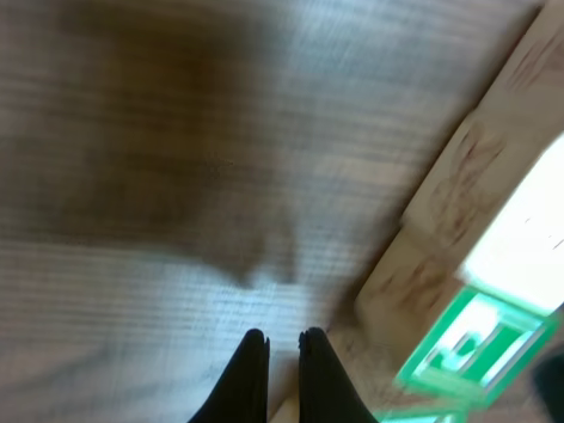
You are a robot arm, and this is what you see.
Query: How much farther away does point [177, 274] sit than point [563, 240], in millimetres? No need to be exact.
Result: 26 millimeters
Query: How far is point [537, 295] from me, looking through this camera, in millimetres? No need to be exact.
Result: 84 millimeters
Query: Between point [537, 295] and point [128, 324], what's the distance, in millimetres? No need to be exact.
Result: 103 millimeters
